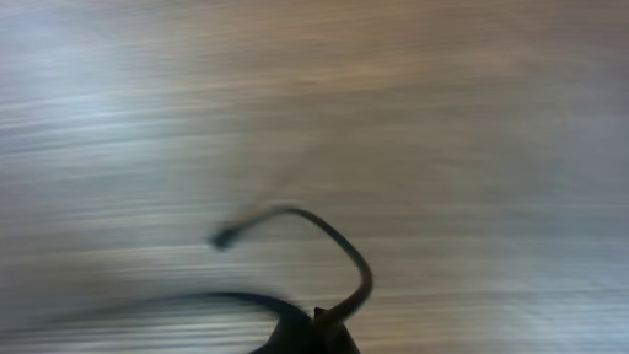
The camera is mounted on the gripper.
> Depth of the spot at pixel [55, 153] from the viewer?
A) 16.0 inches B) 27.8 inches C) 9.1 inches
C
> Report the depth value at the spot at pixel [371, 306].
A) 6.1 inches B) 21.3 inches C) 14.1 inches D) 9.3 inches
D
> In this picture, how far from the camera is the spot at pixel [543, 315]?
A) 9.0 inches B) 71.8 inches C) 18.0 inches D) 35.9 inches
A
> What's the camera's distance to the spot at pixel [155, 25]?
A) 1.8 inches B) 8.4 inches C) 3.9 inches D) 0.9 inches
B
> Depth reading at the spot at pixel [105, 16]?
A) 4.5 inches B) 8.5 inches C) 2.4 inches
B
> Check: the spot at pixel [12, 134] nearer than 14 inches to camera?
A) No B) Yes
B
